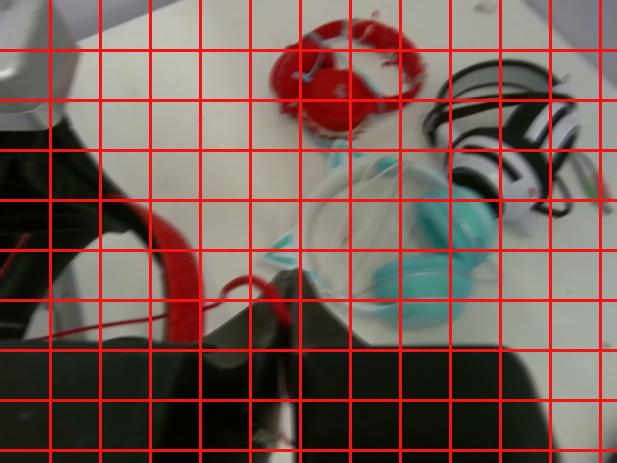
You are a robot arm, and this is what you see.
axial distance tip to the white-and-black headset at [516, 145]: 0.20 metres
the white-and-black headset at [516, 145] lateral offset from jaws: right by 0.19 metres
